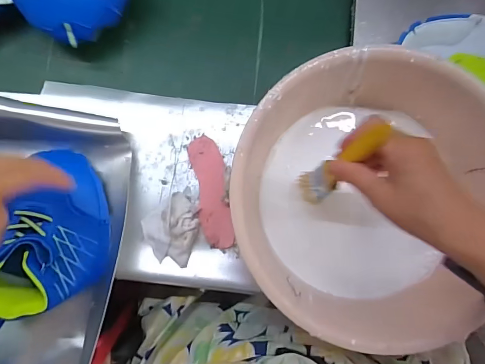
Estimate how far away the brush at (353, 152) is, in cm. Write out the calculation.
Edges: (301, 194), (392, 128)
Real size across the view ≈ 11.6 cm
Size in pixels = sqrt((392 - 301)^2 + (194 - 128)^2) = 112 px
Focal length ≈ 370 px
Distance = focal length * real size / size in pixels = 370 * 11.6 / 112 = 38.3 cm
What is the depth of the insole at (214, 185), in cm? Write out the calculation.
Edges: (202, 135), (221, 249)
Real size across the view ≈ 15.6 cm
Size in pixels = sqrt((221 - 202)^2 + (249 - 135)^2) = 116 px
Distance = focal length * real size / size in pixels = 370 * 15.6 / 116 = 49.8 cm
